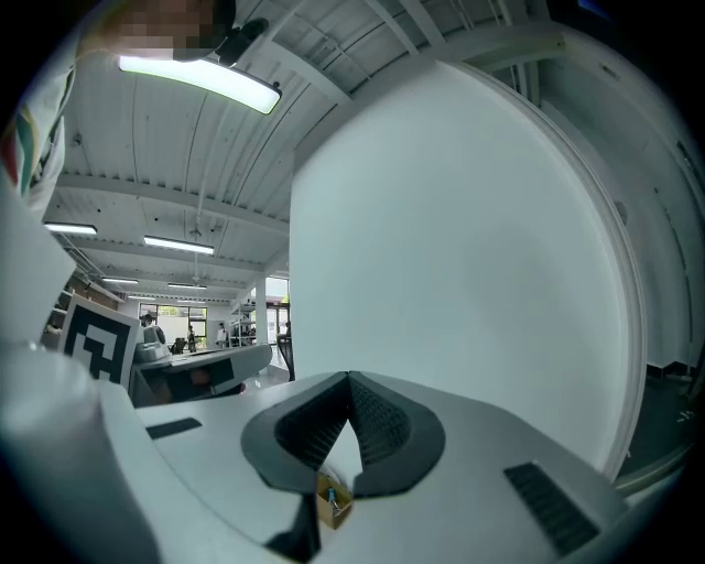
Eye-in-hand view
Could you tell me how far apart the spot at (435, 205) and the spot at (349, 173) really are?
27.5 in
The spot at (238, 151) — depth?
51.6 in
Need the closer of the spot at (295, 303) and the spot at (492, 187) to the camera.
The spot at (492, 187)
